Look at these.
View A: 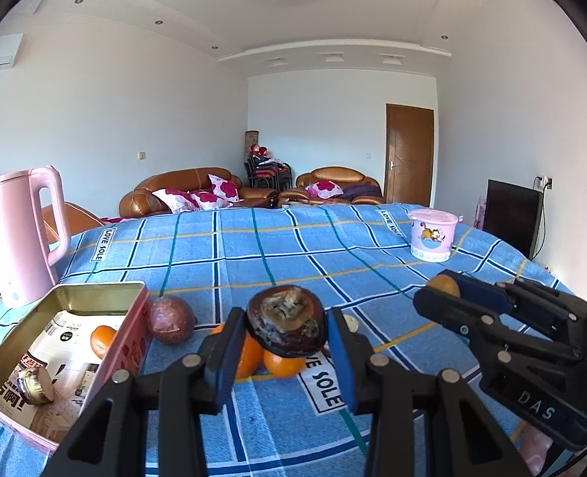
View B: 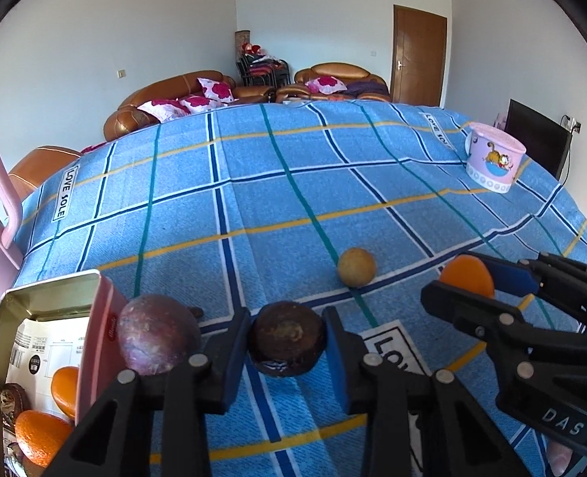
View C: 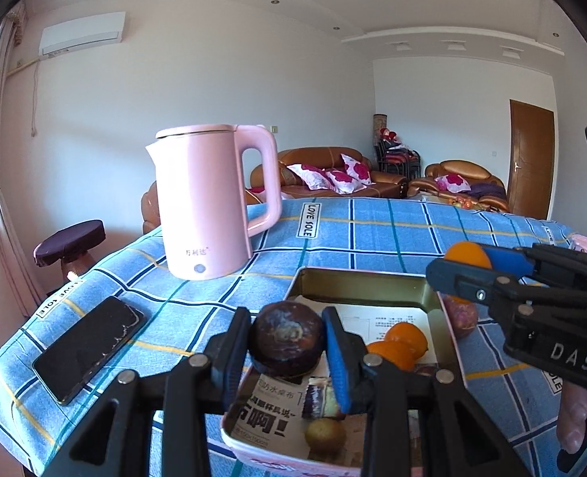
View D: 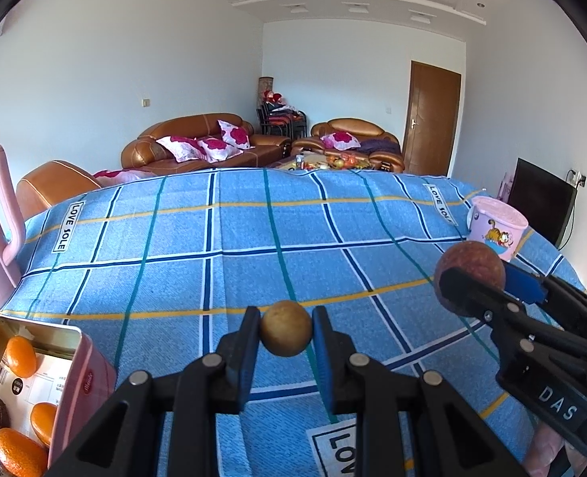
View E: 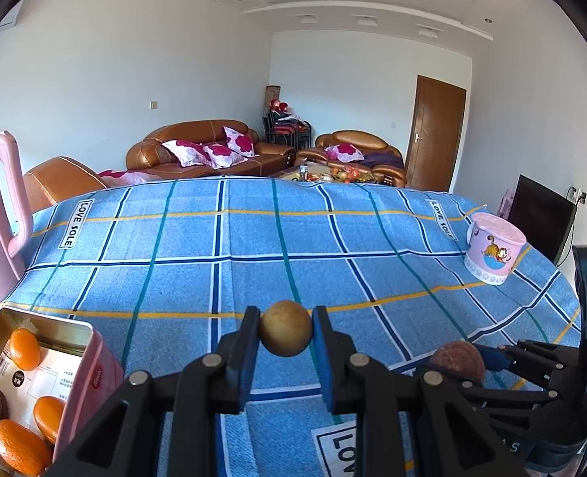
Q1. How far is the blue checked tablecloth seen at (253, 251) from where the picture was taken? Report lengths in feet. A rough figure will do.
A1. I'd say 1 foot.

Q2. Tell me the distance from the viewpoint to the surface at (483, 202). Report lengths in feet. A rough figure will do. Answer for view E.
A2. Maybe 9 feet.

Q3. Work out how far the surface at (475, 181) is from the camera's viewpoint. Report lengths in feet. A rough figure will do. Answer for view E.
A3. The depth is 10 feet.

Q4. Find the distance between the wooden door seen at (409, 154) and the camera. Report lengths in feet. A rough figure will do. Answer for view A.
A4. I'd say 13 feet.

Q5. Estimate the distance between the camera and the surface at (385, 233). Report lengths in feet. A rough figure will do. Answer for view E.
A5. The camera is 1 foot from the surface at (385, 233).

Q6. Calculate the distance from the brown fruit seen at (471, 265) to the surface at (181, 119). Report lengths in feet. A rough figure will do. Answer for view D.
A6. Roughly 10 feet in a straight line.

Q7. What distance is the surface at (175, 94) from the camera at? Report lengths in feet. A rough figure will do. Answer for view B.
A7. 7 feet.

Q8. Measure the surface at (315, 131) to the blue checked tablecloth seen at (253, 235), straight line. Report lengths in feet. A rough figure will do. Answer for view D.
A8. About 12 feet.

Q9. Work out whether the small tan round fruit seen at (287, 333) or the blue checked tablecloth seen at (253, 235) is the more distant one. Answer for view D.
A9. The blue checked tablecloth, it's more distant.

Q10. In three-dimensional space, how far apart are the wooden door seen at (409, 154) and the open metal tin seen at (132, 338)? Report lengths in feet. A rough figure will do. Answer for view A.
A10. It comes to 15 feet.

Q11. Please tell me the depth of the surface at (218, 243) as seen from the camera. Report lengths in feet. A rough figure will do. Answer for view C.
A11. 1 foot or so.

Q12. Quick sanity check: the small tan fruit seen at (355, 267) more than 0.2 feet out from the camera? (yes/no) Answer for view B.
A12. yes

